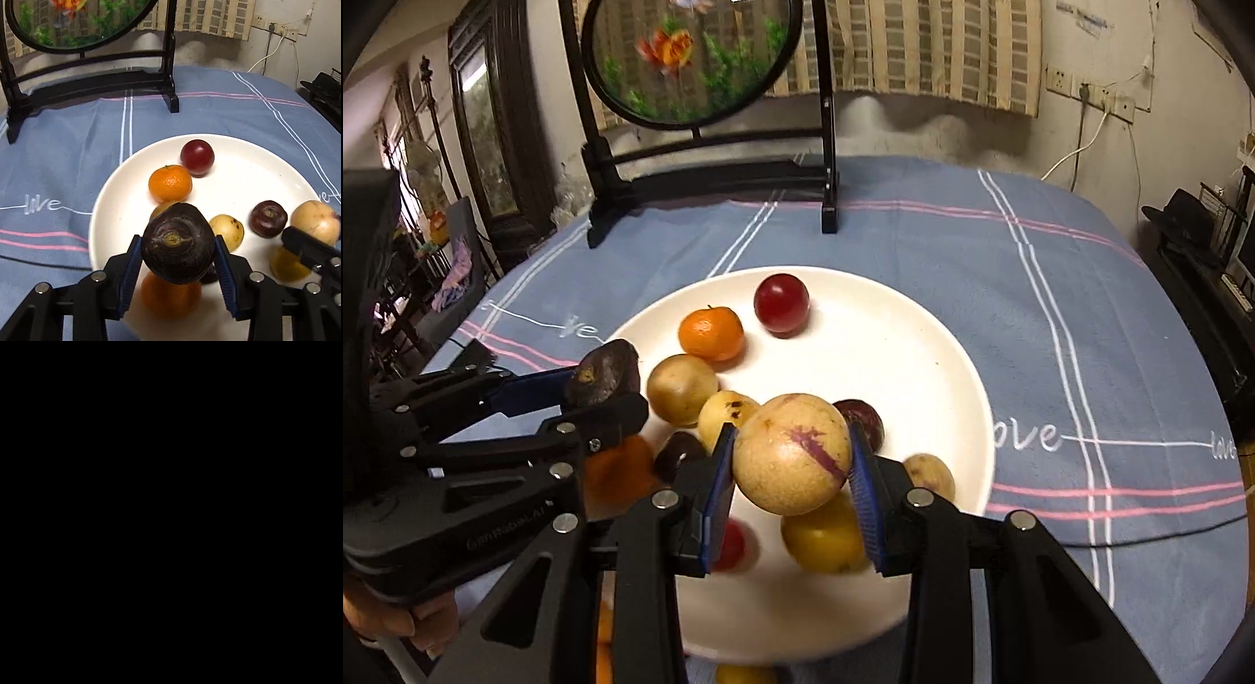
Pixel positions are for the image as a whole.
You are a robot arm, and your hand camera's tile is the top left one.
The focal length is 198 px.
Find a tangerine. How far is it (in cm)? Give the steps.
Location: (169, 183)
Endpoints: (148, 185), (192, 181)
Size in pixels = √((192 - 148)² + (185 - 181)²) = 44 px
Physical size ≈ 4.3 cm
Distance from the camera = focal length · physical size / size in pixels = 198 · 4.3 / 44 = 19.3 cm
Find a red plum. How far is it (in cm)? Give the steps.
Location: (196, 157)
Endpoints: (185, 144), (209, 168)
Size in pixels = √((209 - 185)² + (168 - 144)²) = 34 px
Physical size ≈ 4.0 cm
Distance from the camera = focal length · physical size / size in pixels = 198 · 4.0 / 34 = 23.3 cm
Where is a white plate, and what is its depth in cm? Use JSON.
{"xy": [257, 165], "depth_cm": 24.8}
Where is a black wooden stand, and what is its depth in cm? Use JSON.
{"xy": [86, 78], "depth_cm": 32.2}
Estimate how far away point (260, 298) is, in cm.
6.2
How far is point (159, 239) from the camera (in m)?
0.11
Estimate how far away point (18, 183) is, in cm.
21.7
